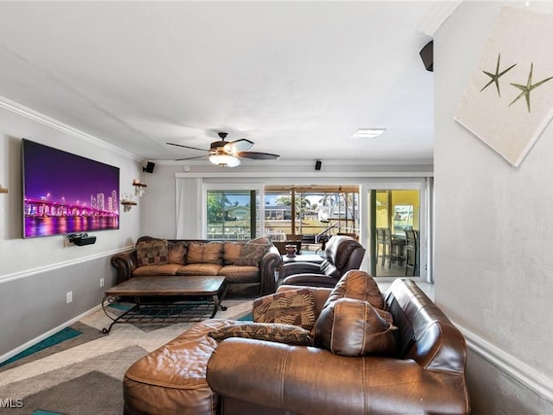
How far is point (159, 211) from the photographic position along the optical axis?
5562 mm

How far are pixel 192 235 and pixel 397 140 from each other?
13.2 ft

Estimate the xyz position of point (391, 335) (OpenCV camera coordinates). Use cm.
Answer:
(49, 55, 124)

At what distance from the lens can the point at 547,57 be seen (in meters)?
0.90

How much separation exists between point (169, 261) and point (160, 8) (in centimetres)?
404

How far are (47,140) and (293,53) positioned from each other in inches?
116

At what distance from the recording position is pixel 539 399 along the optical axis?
96cm

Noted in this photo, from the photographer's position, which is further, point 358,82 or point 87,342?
point 87,342

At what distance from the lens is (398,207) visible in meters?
5.93

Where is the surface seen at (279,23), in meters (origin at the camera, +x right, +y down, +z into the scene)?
(0.01, -1.00, 1.55)

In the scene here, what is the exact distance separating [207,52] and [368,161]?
4.51m

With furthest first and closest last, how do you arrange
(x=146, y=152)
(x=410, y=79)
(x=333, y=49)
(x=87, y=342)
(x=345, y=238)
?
(x=146, y=152) → (x=345, y=238) → (x=87, y=342) → (x=410, y=79) → (x=333, y=49)

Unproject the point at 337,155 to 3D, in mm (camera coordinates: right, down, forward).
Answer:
(1124, -952, 5295)

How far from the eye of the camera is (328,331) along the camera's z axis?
3.98 feet

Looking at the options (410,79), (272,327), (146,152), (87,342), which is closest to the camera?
(272,327)

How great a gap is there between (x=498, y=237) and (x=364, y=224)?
4.77m

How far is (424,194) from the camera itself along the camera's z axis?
5.85 m

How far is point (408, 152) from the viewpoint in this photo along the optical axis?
496 cm

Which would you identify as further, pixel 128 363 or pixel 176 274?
pixel 176 274

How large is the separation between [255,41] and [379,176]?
4601 millimetres

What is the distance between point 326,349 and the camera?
1.20 metres

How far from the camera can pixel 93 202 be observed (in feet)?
12.5
